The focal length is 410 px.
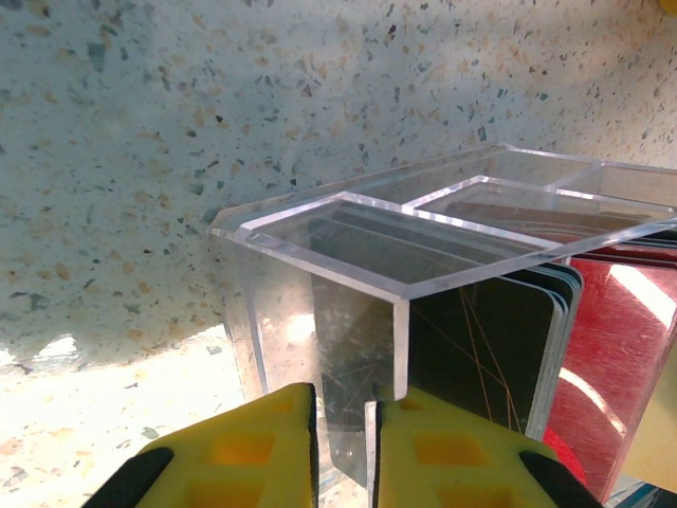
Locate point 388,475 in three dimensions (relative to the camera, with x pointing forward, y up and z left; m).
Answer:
(0.057, -0.031, -0.007)

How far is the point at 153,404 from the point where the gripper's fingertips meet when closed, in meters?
0.047

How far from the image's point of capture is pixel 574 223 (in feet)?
0.285

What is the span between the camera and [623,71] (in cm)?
15.0

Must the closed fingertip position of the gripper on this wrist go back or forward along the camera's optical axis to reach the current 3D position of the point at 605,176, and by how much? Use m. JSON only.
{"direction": "forward", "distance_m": 0.021}

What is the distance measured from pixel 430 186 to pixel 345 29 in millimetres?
43

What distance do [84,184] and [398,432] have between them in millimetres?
71

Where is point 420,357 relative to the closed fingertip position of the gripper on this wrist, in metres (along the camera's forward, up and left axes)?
(0.002, 0.010, -0.018)

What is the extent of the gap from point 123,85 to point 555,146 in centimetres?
13.7

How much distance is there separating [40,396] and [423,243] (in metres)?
0.086

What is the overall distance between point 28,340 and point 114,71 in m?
0.054

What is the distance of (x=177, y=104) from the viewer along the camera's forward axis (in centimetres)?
7.9

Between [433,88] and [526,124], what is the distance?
1.71 inches

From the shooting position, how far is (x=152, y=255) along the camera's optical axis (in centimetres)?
8.7

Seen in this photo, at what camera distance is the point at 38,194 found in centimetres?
7.2

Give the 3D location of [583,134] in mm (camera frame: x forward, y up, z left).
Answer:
(151, 44, -91)

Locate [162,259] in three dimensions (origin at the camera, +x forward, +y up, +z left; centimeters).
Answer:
(8.8, -0.1, 3.8)

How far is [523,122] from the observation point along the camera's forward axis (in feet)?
0.431

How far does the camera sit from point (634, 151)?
0.175 m

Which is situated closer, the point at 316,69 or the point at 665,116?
the point at 316,69

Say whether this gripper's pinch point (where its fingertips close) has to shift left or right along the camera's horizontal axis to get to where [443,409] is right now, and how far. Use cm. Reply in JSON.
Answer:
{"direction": "right", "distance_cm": 1.8}

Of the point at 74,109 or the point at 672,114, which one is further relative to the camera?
the point at 672,114

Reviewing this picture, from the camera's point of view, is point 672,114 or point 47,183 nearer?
point 47,183

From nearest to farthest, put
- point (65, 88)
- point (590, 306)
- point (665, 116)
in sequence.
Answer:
point (65, 88) → point (590, 306) → point (665, 116)

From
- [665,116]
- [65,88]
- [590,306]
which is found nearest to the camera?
[65,88]

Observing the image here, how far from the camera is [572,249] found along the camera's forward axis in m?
0.076

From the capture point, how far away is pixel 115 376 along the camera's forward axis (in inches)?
3.65
